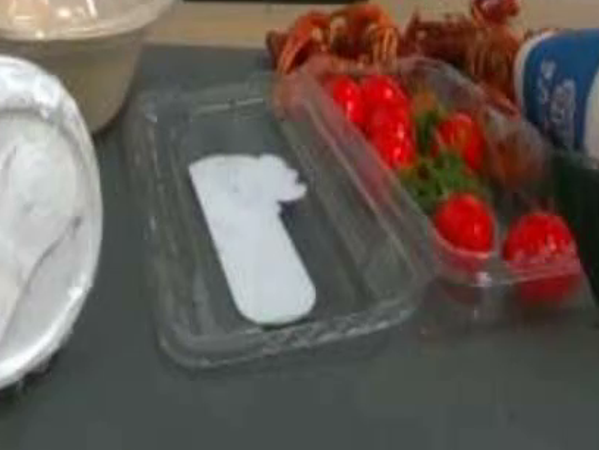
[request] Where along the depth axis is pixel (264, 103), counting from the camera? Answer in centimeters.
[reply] Its depth is about 43.8 centimeters.
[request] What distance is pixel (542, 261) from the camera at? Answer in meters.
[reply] 0.294 meters, roughly.
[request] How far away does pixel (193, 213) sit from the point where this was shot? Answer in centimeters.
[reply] That's 34.5 centimeters.
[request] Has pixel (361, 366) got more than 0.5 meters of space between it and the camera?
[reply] no
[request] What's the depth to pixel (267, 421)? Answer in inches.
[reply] About 9.7 inches from the camera.
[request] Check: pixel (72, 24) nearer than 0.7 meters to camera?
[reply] yes
